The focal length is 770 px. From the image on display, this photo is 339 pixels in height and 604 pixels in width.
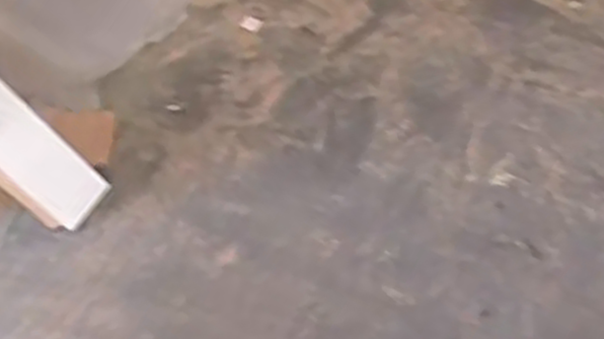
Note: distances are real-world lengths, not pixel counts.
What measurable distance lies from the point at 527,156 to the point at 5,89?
1122 millimetres

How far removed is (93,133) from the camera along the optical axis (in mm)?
1827

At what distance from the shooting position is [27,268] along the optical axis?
5.416ft

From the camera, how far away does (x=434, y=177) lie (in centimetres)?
168.9

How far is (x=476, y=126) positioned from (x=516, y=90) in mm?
158

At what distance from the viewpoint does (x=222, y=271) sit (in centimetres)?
157.6

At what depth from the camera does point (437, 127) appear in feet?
5.822

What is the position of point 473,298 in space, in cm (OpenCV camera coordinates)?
(34.5, 25.9, 151.3)

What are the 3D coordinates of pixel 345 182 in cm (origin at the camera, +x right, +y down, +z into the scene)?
(9.8, 3.0, 166.8)

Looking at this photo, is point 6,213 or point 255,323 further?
point 6,213

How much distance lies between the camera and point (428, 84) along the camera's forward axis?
6.085 ft

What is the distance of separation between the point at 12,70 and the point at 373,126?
0.803 metres

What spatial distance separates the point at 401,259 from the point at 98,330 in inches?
25.37

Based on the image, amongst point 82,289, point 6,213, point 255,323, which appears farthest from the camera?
point 6,213

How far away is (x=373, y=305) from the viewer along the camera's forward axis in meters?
1.569

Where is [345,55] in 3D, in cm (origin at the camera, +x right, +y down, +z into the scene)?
(11.1, -27.9, 190.8)

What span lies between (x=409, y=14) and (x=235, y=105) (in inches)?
20.32

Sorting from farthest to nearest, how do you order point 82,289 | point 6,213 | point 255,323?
point 6,213
point 82,289
point 255,323

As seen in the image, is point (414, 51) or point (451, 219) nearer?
point (451, 219)

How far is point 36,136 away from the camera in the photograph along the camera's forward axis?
1647 mm

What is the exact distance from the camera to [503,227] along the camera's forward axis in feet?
5.296

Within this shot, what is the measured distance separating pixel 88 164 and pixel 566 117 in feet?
3.577

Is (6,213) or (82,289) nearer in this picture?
(82,289)
